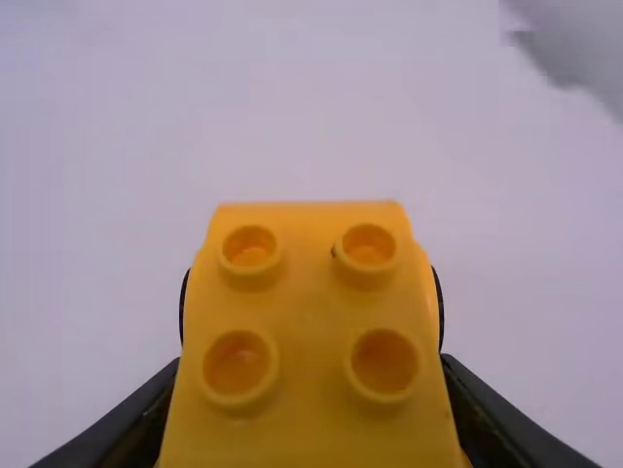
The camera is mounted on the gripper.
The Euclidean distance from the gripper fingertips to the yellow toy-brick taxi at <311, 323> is 3.9 centimetres.
